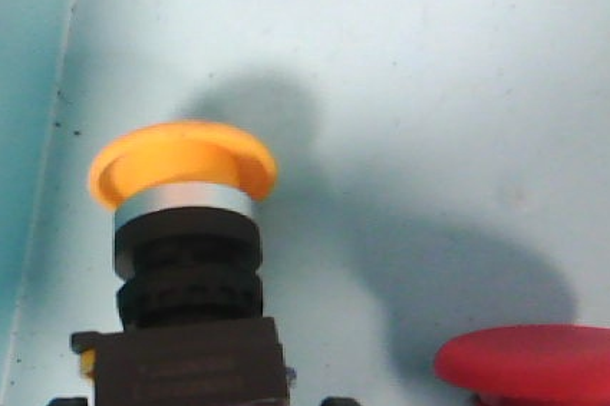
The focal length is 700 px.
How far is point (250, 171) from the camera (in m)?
0.154
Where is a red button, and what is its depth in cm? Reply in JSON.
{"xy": [550, 367], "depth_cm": 11.4}
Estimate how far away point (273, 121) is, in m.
0.168
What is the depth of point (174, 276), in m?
0.133
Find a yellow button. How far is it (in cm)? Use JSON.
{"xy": [177, 155], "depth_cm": 14.6}
